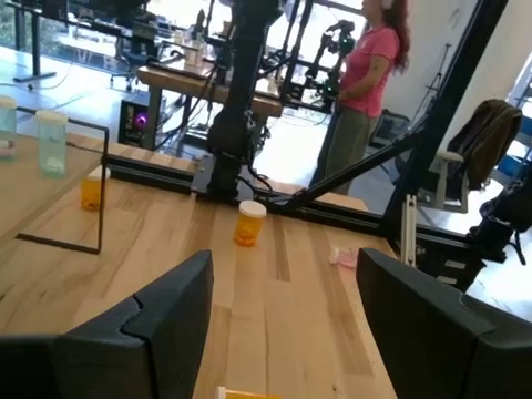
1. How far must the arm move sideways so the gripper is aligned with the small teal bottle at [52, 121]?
19.7 cm left
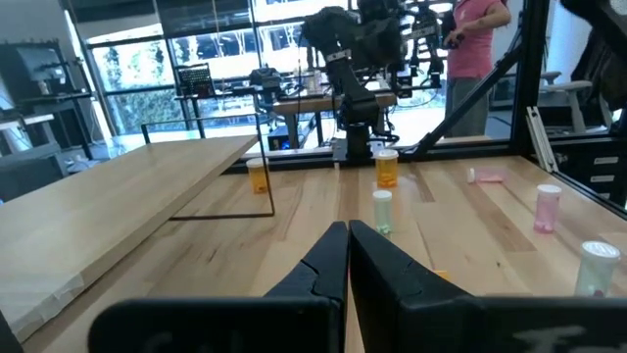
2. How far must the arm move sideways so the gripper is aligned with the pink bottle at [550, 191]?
29.1 cm right
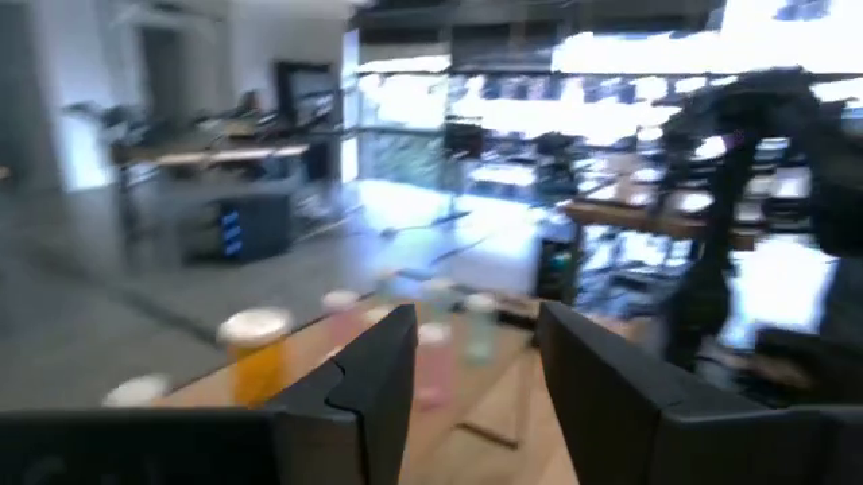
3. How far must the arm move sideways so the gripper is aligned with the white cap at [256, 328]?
14.0 cm left
